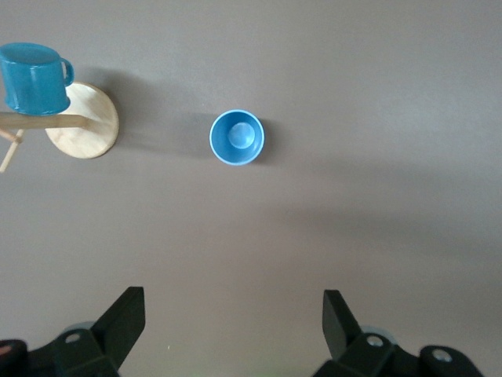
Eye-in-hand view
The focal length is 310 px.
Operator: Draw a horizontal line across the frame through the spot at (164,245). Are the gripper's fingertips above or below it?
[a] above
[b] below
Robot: [b] below
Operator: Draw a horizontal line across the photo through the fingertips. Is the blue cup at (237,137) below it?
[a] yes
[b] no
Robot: [b] no
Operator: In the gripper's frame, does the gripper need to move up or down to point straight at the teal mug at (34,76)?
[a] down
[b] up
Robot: [b] up
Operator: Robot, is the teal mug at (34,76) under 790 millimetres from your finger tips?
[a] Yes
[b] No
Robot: [a] Yes
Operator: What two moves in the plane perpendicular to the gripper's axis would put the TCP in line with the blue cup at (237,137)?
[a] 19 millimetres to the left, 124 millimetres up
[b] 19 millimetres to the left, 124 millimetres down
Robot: [a] 19 millimetres to the left, 124 millimetres up
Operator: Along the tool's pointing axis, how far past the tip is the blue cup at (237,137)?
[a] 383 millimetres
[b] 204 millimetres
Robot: [a] 383 millimetres
